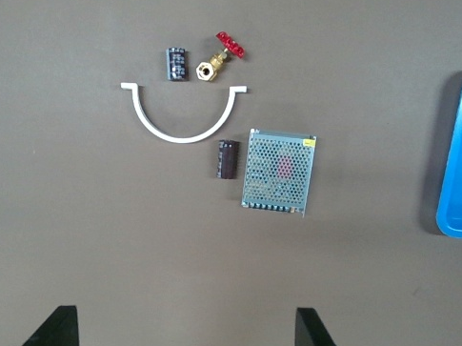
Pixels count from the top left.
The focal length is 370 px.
**Question:** is the capacitor at (229, 148) more right than the gripper fingers
Reply YES or NO.
**Answer:** YES

**Question:** Approach-axis distance from fingertips to the capacitor at (229, 148), please. Answer in millimeters.
**Answer:** 432 mm

**Question:** Looking at this wrist-camera photo, should the end effector go up or down to be pointed right at the capacitor at (229, 148)?
**Answer:** up

